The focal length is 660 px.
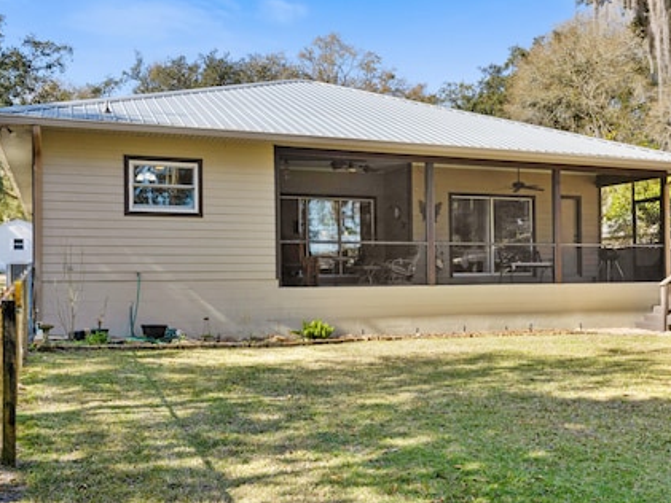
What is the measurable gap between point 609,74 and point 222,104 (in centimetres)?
2344

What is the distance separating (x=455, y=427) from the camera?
199 inches

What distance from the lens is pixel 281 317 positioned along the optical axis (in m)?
11.5

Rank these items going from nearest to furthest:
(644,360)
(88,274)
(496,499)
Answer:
(496,499)
(644,360)
(88,274)

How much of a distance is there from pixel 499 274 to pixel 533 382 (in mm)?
8086

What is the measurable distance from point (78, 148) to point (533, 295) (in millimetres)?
8599

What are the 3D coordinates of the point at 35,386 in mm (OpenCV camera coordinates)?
(-3038, 1372, 6799)

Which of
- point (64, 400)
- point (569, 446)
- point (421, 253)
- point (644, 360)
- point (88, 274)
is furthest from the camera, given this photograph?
point (421, 253)

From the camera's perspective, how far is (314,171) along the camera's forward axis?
14573mm

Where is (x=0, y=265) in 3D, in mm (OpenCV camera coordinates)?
(-16534, 693, 33419)

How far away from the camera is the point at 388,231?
1516 centimetres

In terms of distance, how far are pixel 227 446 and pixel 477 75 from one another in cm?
3815

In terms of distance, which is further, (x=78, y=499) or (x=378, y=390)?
(x=378, y=390)

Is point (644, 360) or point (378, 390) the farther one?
point (644, 360)

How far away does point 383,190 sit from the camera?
1522 centimetres

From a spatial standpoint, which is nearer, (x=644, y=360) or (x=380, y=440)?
(x=380, y=440)

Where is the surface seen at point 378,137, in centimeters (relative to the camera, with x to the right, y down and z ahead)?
(77, -201, 1168)

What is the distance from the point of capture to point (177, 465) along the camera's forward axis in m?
4.20

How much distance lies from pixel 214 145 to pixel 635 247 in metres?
9.11

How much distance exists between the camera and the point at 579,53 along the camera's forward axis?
31.0 metres

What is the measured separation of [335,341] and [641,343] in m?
5.07

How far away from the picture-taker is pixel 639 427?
16.6ft

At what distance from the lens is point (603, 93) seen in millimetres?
30632
